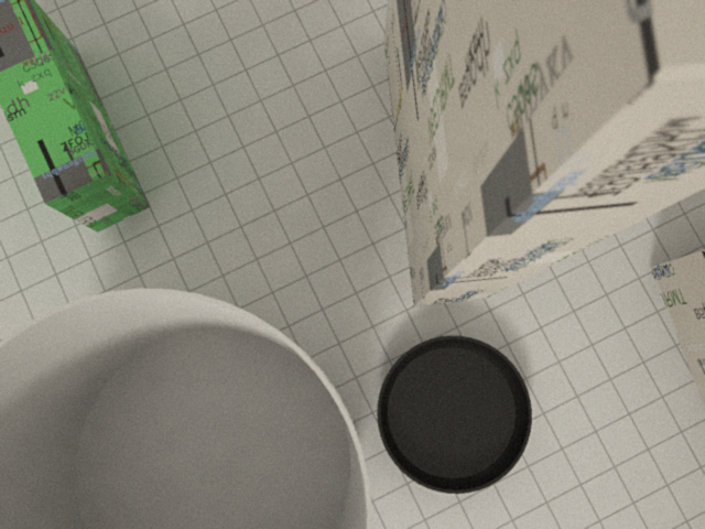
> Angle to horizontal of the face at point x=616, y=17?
Around 90°
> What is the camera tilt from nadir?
Around 8°
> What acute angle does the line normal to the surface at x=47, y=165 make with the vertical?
Around 0°
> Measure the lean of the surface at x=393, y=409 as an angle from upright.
Around 89°
